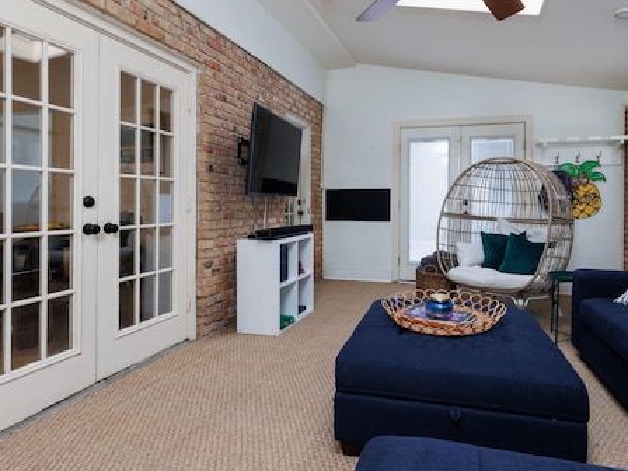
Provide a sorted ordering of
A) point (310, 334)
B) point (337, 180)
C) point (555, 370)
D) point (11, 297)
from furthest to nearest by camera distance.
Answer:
1. point (337, 180)
2. point (310, 334)
3. point (11, 297)
4. point (555, 370)

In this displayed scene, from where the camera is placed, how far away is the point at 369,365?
1.61 metres

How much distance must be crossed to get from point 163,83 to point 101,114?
1.86 ft

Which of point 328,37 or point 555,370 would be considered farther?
point 328,37

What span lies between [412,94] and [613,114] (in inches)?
92.2

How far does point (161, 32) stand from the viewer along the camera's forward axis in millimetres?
2666

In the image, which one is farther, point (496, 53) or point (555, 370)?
point (496, 53)

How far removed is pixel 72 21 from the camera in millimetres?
2233

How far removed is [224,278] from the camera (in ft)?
11.4

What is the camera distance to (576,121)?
438 centimetres

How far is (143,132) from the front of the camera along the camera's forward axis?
2.75 meters

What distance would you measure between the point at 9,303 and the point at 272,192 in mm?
1984

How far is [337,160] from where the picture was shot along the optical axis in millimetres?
5497

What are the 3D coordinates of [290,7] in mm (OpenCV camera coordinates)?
(-207, -2129, 3736)

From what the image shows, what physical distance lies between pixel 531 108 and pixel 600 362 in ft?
11.1

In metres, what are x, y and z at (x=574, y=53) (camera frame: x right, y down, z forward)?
(2.47, -1.72, 3.52)

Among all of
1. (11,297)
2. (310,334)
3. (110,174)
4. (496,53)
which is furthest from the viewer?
(496,53)

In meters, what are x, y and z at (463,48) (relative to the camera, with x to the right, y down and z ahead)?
(1.55, -1.94, 3.97)

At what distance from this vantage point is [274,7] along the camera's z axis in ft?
12.3

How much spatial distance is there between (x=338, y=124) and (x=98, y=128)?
3544mm

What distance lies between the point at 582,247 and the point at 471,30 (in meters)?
2.82

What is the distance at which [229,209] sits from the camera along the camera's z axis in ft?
11.5

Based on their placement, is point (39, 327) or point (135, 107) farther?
point (135, 107)
